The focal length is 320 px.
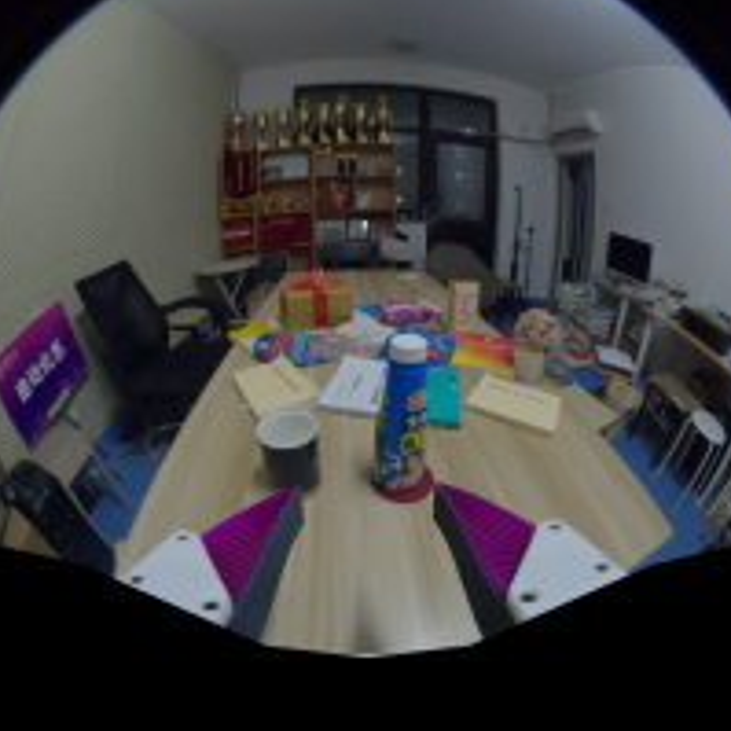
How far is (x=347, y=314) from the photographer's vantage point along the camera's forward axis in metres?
0.951

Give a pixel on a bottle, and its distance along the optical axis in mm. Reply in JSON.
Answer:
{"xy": [405, 413], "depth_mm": 364}

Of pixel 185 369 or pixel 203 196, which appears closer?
pixel 185 369

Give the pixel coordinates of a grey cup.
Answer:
(288, 446)

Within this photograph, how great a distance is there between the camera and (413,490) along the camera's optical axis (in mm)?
425

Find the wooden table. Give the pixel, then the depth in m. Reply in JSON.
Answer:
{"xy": [354, 563], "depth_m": 0.321}

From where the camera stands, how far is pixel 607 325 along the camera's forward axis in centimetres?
190.0

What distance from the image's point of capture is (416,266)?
3427 mm

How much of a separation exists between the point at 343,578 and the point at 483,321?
936 millimetres

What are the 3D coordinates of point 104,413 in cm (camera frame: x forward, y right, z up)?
(140.5, -155.1, -28.3)

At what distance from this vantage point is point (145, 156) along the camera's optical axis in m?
1.372

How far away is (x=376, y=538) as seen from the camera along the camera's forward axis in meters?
0.356

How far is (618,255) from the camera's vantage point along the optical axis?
6.675 feet

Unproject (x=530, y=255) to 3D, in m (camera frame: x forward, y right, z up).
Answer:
(3.087, 1.838, 1.230)

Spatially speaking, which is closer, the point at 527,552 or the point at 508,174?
the point at 527,552

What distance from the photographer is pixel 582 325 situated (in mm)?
1982

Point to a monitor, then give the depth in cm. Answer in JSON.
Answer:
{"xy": [629, 269], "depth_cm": 191.8}

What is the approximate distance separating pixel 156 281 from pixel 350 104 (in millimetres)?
2503

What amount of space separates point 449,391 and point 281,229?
9.339 feet

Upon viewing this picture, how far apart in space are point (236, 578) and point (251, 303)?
267.5cm

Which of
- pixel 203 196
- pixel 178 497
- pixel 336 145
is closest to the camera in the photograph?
pixel 178 497
